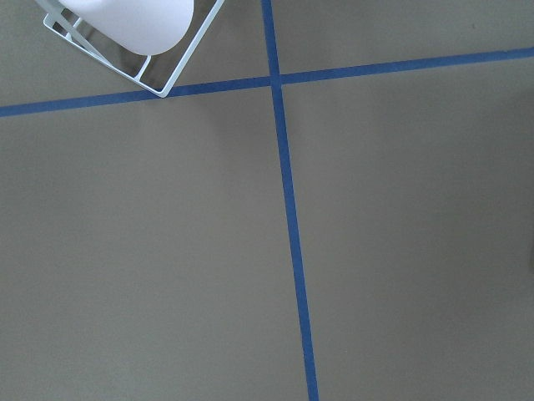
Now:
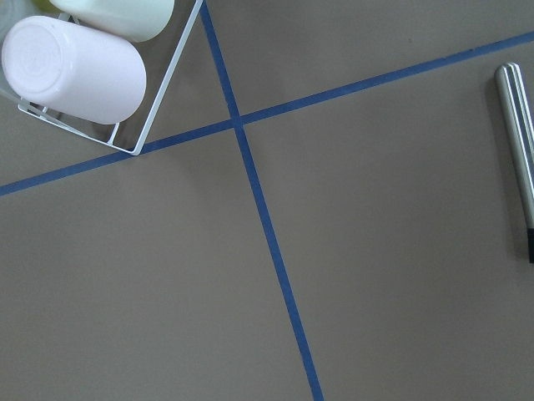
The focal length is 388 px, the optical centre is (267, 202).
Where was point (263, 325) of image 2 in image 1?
[267, 297]
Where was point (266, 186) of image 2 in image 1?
[295, 154]
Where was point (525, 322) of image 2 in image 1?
[532, 338]
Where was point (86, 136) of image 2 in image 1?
[112, 67]
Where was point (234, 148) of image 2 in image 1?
[268, 108]
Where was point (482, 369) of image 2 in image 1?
[481, 378]
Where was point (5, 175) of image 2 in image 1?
[18, 93]
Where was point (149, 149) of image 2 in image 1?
[178, 93]
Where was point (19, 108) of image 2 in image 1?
[44, 22]
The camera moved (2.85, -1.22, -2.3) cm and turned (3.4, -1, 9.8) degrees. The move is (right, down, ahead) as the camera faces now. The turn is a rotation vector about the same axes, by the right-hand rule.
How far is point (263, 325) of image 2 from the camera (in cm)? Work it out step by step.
Match in image 1: (267, 297)
Lens distortion: small
Without the rotation = (267, 297) rotated by (-3.4, 1, -9.8) degrees = (292, 320)
Shift in x = 292 - 263 = 29 px
Pixels from centre = 292 - 267 = 25 px
Depth = (focal length × move right - pixels from centre × move ahead) / shift = (388 × 2.85 - 25 × (-2.3)) / 29 = (1105.8 - (-57.5)) / 29 = 1163.3 / 29 = 40.1 cm
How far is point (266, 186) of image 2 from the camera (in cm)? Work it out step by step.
Match in image 1: (295, 154)
Lens distortion: small
Without the rotation = (295, 154) rotated by (-3.4, 1, -9.8) degrees = (295, 172)
Shift in x = 295 - 266 = 29 px
Pixels from centre = 295 - 267 = 28 px
Depth = (focal length × move right - pixels from centre × move ahead) / shift = (388 × 2.85 - 28 × (-2.3)) / 29 = (1105.8 - (-64.4)) / 29 = 1170.2 / 29 = 40.4 cm
